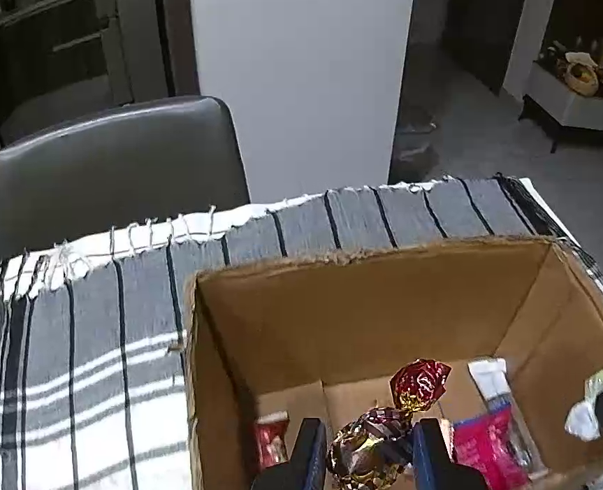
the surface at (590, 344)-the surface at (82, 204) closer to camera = The surface at (590, 344)
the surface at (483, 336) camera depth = 31cm
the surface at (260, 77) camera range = 117cm
